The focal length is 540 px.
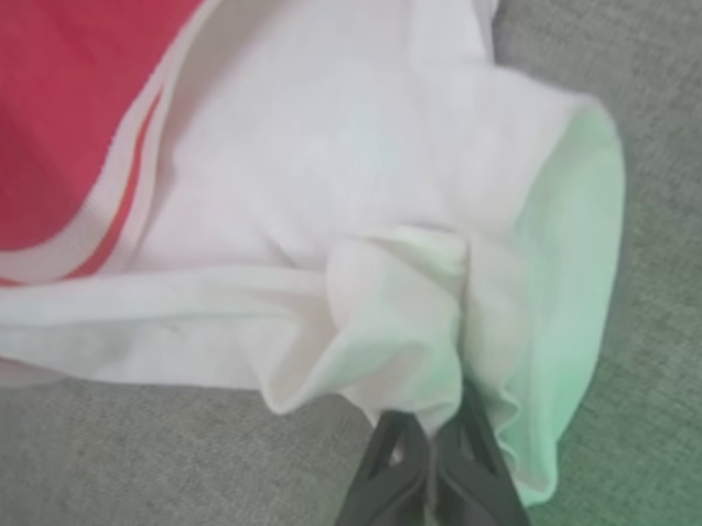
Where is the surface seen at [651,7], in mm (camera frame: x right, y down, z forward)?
(58, -50, 101)

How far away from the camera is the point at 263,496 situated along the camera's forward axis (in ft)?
0.387

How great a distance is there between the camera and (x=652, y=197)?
3.86 inches

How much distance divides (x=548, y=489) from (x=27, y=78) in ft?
0.493

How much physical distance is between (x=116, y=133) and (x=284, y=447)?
79 mm

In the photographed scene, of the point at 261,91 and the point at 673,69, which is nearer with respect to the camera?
the point at 673,69

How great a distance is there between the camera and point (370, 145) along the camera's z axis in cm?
10.9

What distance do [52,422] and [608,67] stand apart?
5.86 inches

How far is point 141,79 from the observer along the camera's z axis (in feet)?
0.422

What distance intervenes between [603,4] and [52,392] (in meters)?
0.153

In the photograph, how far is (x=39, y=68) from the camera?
0.140 m

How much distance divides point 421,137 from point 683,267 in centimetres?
5.5

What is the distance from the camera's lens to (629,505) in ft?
0.307

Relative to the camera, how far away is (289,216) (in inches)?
4.43

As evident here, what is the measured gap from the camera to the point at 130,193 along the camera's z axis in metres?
0.127

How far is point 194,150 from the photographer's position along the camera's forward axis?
0.126 m

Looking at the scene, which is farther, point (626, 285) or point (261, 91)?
point (261, 91)

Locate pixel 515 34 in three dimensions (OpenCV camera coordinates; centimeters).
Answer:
(3.3, -4.6, 10.8)

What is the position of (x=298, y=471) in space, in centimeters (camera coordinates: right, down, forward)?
(-1.1, 4.5, 11.6)

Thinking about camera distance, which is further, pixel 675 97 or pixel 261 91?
pixel 261 91

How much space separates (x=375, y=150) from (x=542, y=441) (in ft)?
0.210
